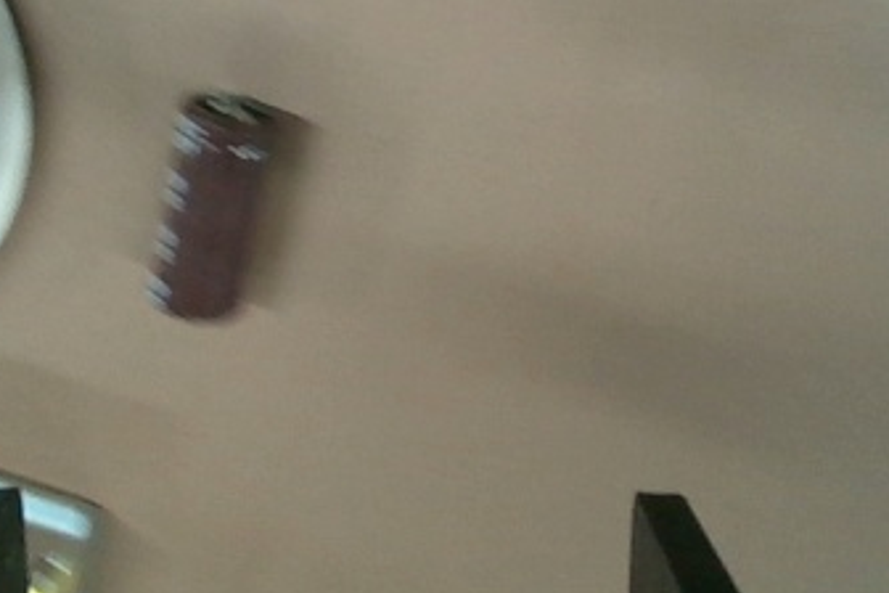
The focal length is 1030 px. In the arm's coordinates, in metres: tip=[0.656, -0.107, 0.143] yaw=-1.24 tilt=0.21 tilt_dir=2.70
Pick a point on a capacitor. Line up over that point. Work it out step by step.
Capacitor: at (212, 207)
Going straight down, the gripper lands at: (430, 251)
Error right in the picture: about -0.059 m
Error up in the picture: about 0.019 m
Picture right, in the arm's axes = (cos(yaw), sin(yaw)) = (cos(-1.24), sin(-1.24)) = (0.325, -0.946)
Picture up, in the arm's axes = (-sin(yaw), cos(yaw)) = (0.946, 0.325)
Move = error right * picture right + error up * picture up = -0.059 * (0.325, -0.946) + 0.019 * (0.946, 0.325) = (-0.001, 0.062) m
New position = tip + move = (0.656, -0.107) + (-0.001, 0.062) = (0.655, -0.045) m
Length of the move = sqrt((-0.001)^2 + 0.062^2) = 0.062 m
Already lined up (within 0.02 m)? 0.062 >= 0.02, so no
